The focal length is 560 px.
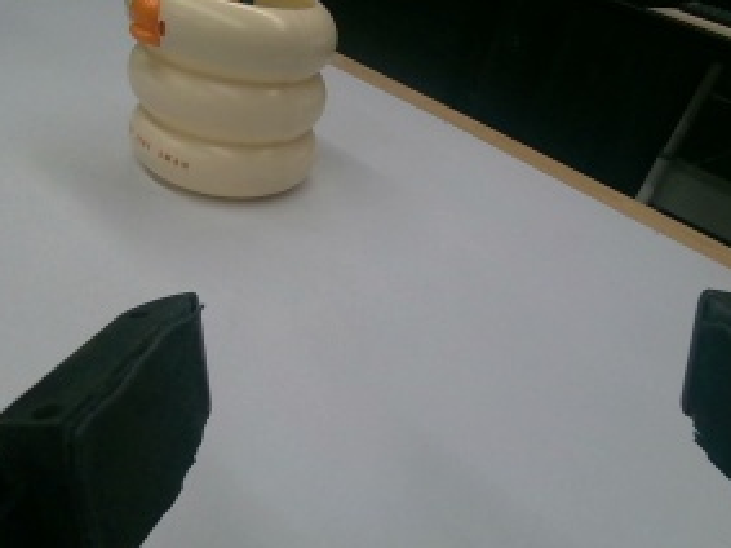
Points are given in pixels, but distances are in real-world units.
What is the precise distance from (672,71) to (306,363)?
1.60 m

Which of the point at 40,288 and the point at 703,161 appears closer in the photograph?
the point at 40,288

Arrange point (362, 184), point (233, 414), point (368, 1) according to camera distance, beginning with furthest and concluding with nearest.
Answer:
point (368, 1)
point (362, 184)
point (233, 414)

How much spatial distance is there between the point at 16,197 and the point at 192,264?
3.59 inches

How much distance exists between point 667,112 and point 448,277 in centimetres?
152.4

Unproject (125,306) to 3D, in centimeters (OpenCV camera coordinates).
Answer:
(-9.6, 1.3, 23.0)

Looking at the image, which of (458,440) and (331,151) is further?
(331,151)

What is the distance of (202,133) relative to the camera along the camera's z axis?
28.4cm

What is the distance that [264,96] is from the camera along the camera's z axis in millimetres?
280

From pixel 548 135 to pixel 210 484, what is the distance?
1682 mm

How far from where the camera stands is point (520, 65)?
5.181 ft

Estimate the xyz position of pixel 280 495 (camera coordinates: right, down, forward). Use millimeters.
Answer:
(-27, 70, 177)

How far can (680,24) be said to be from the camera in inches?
41.29

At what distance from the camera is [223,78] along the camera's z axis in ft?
0.89

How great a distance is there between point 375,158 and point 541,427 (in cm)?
23.9

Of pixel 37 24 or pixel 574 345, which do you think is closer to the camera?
pixel 574 345

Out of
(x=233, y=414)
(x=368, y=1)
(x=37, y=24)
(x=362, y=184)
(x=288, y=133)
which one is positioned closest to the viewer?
(x=233, y=414)

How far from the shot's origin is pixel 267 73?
10.72 inches

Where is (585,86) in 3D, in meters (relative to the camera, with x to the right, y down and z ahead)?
(0.623, -0.531, 1.561)

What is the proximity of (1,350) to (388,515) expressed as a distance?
0.14 metres

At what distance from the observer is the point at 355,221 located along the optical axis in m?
0.33

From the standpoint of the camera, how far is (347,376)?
0.737ft

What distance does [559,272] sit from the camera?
0.33m
